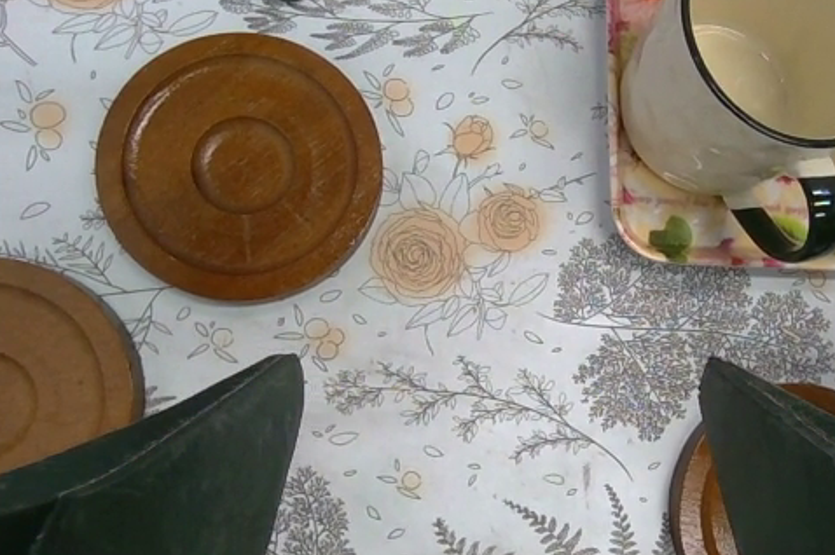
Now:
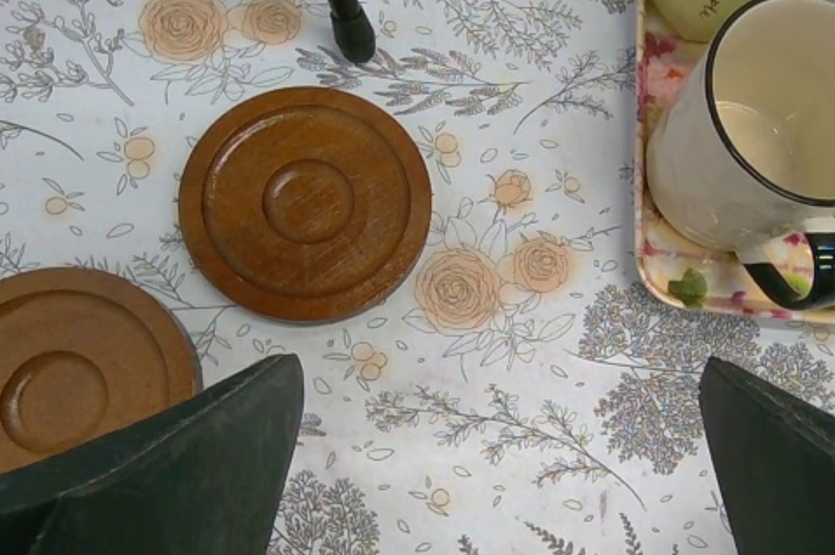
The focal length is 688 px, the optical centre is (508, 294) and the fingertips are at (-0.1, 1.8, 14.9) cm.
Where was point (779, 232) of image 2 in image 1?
[770, 175]
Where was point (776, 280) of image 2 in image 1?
[767, 226]
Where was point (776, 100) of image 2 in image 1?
[765, 21]
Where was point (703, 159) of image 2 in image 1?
[682, 97]
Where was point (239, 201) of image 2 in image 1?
[165, 169]
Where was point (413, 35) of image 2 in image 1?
out of view
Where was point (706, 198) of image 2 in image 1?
[688, 140]
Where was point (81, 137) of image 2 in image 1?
out of view
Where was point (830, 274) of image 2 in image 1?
[828, 223]
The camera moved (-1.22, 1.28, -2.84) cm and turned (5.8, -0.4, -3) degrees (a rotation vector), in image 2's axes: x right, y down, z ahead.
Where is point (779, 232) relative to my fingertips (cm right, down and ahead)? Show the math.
Same point in image 1: (770, 175)
Lens distortion: small
With the camera's turn undone = (770, 175) rotated by (-5.8, 0.4, 3) degrees = (777, 259)
Shift in y = 259 - 232 = 27 px
Pixels from centre = 259 - 294 = -35 px
Depth = (focal length * move down - pixels from centre * move ahead) / shift = (688 * 1.28 - (-35) * (-2.84)) / 27 = (880.64 - 99.4) / 27 = 781.24 / 27 = 28.9 cm
Right of the camera = (x - centre x) * depth / focal length = (779 - 508) * 28.9 / 688 = 11.4 cm
Down from the camera = (y - centre y) * depth / focal length = (232 - 294) * 28.9 / 688 = -2.6 cm
From the fingertips = (right, down, depth) - fingertips = (11.4, -2.6, 28.9) - (-0.1, 1.8, 14.9) = (11.5, -4.4, 14.0) cm
Between the fingers? no
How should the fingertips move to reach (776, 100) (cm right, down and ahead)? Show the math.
Same point in image 1: (765, 21)
Lens distortion: small
With the camera's turn undone = (765, 21) rotated by (-5.8, 0.4, 3) degrees = (774, 111)
Shift in y = 111 - 100 = 11 px
Pixels from centre = 111 - 294 = -183 px
Depth = (focal length * move down - pixels from centre * move ahead) / shift = (688 * 1.28 - (-183) * (-2.84)) / 11 = (880.64 - 519.72) / 11 = 360.92 / 11 = 32.8 cm
Right of the camera = (x - centre x) * depth / focal length = (776 - 508) * 32.8 / 688 = 12.8 cm
Down from the camera = (y - centre y) * depth / focal length = (100 - 294) * 32.8 / 688 = -9.2 cm
From the fingertips = (right, down, depth) - fingertips = (12.8, -9.2, 32.8) - (-0.1, 1.8, 14.9) = (12.9, -11.0, 17.9) cm
Between the fingers? no
